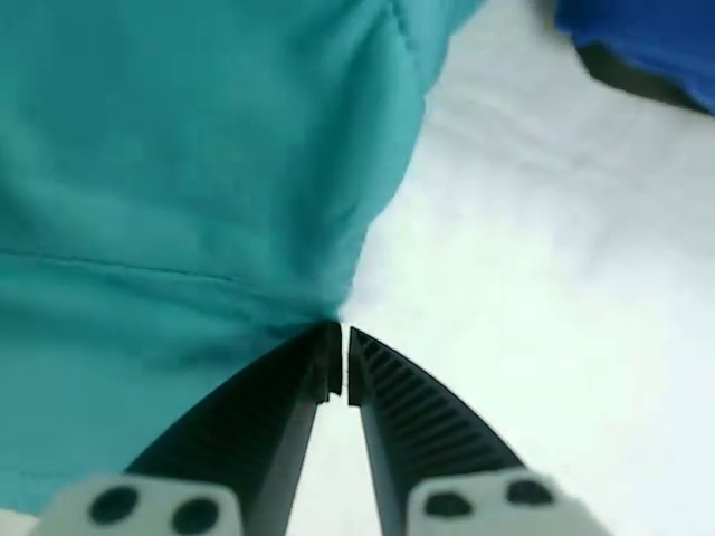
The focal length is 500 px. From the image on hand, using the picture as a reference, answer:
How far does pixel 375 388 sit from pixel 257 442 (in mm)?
28

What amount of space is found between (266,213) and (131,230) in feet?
0.105

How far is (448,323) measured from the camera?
13.6 cm

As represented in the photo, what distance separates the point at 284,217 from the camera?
0.121 m

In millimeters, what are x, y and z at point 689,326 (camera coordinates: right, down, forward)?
(90, 16, 142)

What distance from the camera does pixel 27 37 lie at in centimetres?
10.5

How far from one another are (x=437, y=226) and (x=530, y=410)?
63mm

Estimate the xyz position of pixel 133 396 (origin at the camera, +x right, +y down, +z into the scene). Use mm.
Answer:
(-61, 34, 132)

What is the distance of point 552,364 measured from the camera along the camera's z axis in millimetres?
142

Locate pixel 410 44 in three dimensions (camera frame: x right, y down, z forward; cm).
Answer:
(0.9, -4.7, 10.6)

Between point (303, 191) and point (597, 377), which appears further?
point (597, 377)

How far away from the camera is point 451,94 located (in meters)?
0.118

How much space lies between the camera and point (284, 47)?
0.356ft

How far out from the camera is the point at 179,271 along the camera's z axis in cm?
12.4

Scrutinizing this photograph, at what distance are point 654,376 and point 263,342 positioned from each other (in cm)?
11.1

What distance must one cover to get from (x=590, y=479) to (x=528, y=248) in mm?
79

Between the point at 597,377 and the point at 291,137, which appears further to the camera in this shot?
the point at 597,377

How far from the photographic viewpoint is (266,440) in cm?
9.1

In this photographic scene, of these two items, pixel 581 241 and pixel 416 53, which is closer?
pixel 416 53

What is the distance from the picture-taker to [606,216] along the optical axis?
0.425 ft

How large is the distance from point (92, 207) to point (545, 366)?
124 mm
